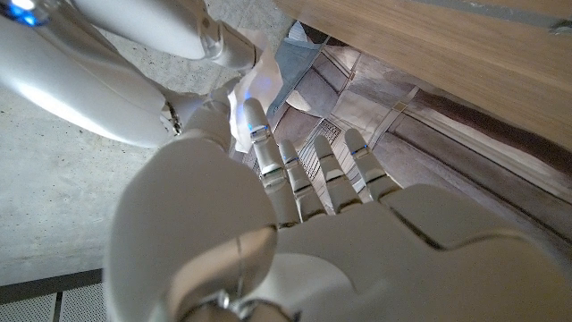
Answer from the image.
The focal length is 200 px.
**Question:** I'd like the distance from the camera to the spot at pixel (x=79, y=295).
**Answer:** 101 centimeters

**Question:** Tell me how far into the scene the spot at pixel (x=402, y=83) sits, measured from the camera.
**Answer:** 52 centimeters

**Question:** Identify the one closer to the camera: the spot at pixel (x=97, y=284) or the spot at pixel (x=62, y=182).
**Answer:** the spot at pixel (x=62, y=182)

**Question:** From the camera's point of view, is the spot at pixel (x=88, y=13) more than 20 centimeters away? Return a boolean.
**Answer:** false

